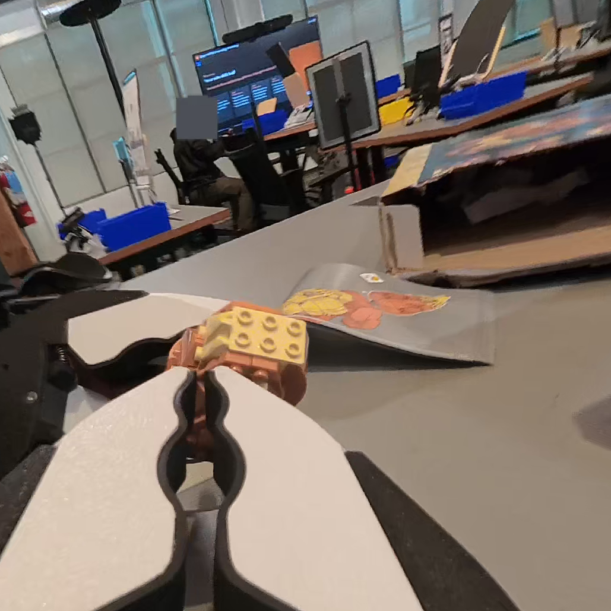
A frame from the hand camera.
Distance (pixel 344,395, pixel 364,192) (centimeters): 72.2
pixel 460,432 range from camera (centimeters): 27.5
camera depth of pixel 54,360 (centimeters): 20.0
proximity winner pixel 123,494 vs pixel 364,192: pixel 123,494
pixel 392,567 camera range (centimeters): 7.1
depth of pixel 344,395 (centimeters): 33.3
